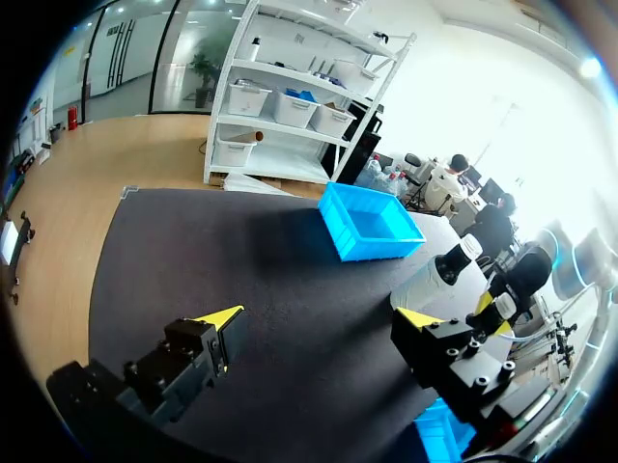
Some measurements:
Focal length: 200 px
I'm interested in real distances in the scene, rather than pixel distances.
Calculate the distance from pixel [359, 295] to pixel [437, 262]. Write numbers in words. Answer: fifteen centimetres
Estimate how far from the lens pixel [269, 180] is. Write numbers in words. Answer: one hundred seventy-one centimetres
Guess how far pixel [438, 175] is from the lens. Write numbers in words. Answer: one hundred seventy-eight centimetres
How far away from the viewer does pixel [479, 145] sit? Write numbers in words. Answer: two hundred twenty-eight centimetres
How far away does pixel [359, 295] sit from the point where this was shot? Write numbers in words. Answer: thirty-six centimetres
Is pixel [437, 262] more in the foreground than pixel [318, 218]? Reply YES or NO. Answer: YES
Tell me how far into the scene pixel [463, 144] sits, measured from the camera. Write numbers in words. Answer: two hundred twenty-six centimetres
